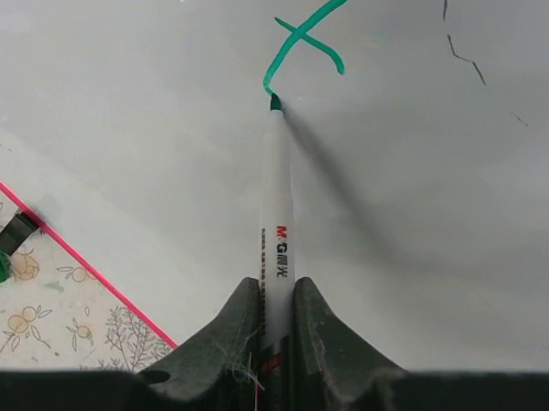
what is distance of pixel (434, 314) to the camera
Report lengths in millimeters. 182 millimeters
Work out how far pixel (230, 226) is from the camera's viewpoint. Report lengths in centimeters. 20.9 centimeters
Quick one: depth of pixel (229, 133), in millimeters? 176 millimeters
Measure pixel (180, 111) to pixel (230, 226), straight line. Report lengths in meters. 0.055 meters
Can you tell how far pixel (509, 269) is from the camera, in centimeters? 15.5 centimeters
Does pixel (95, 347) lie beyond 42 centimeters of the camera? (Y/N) N
